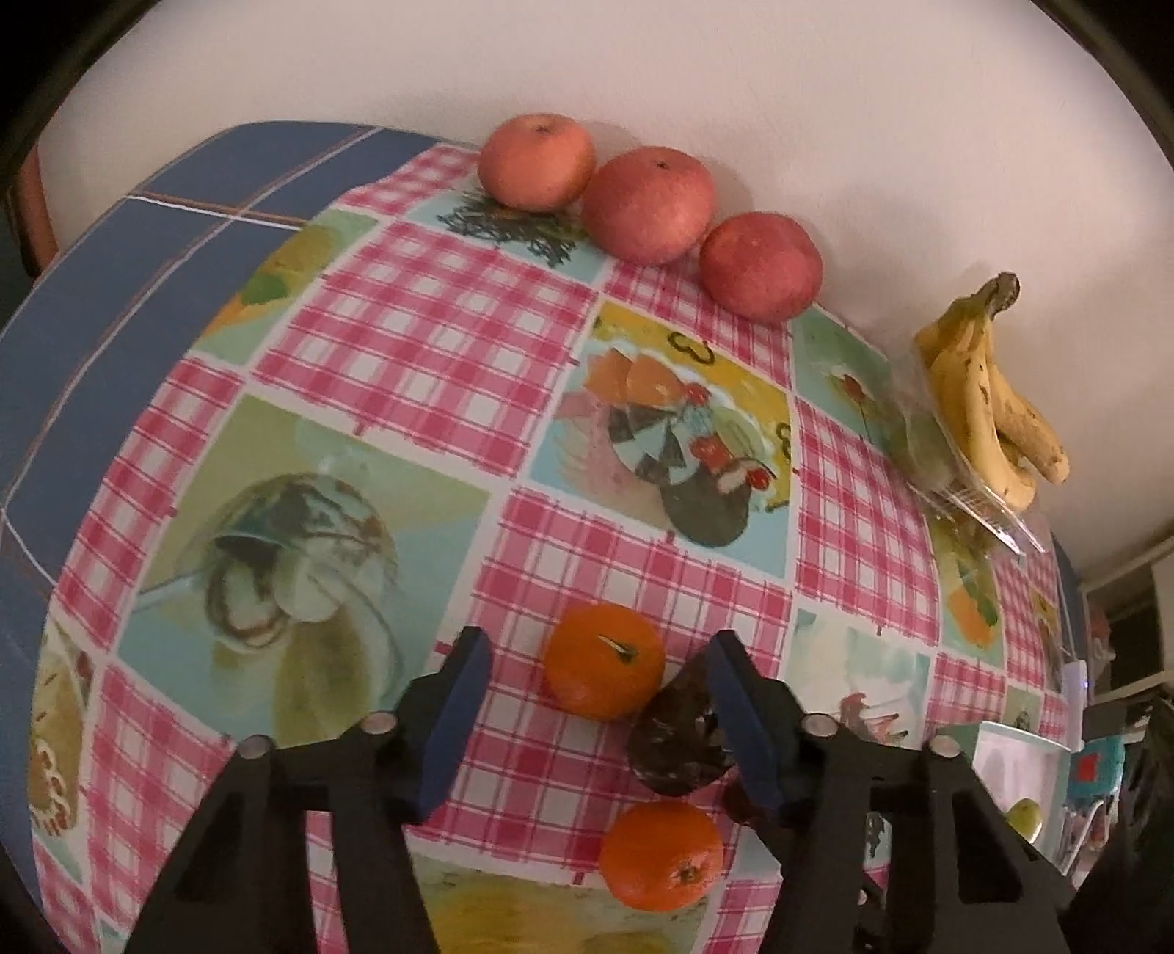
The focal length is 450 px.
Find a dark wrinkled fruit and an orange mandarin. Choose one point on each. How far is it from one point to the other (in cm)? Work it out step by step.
Dark wrinkled fruit: pixel (671, 744), depth ≈ 11.5 cm
Orange mandarin: pixel (605, 659), depth ≈ 12.0 cm
Gap in the image plane ≈ 3.1 cm
Depth gap = 12.0 − 11.5 = 0.5 cm
Distance = √(gap in the image plane² + depth gap²) = √(3.1² + 0.5²) = 3.1 cm
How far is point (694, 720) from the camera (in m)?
0.117
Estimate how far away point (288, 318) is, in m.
0.151
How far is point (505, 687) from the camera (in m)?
0.134
